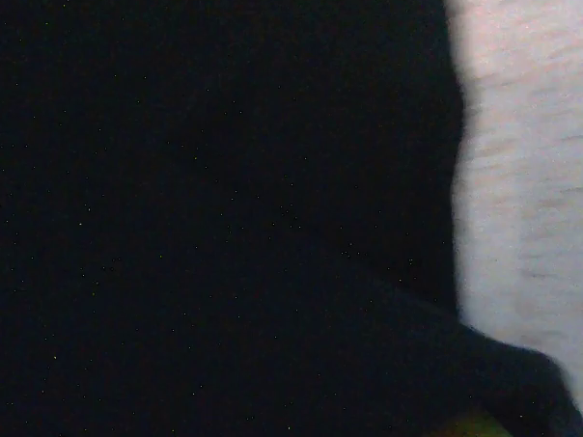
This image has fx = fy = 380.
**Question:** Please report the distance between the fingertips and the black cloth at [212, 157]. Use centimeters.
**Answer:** The gap is 5.2 cm.

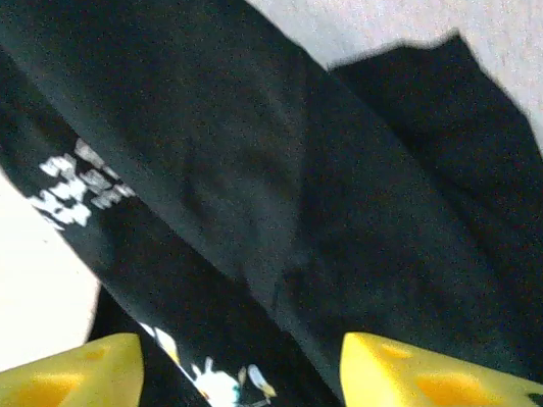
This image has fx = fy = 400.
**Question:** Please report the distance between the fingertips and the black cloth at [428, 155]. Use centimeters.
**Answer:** The gap is 24.3 cm.

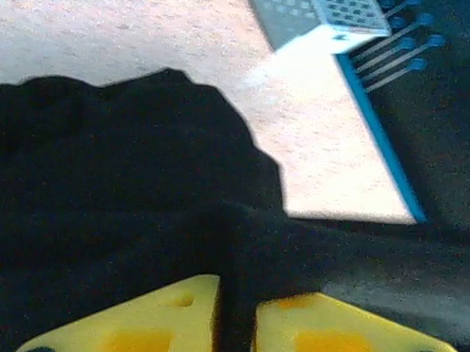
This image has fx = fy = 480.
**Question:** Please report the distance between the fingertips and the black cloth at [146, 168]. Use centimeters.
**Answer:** The gap is 20.4 cm.

